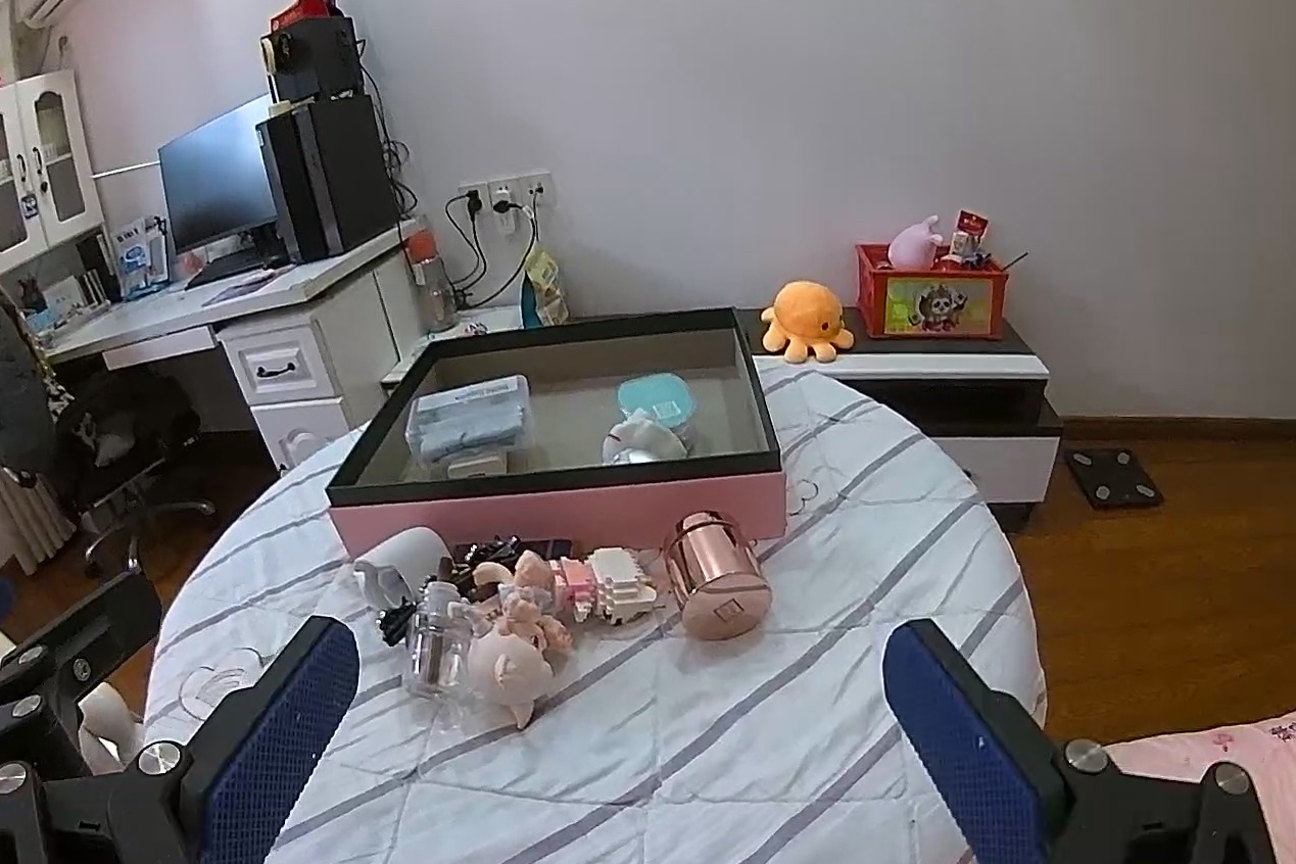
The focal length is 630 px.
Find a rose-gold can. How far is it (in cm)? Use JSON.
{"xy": [716, 588], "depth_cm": 28.3}
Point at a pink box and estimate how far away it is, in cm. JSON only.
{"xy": [556, 509], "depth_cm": 36.0}
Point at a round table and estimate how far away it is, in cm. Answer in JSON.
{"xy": [628, 818], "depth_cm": 22.4}
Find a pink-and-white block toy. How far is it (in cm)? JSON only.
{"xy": [614, 588], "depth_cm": 31.8}
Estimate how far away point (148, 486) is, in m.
1.755
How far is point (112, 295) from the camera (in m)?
1.820
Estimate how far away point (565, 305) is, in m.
1.545
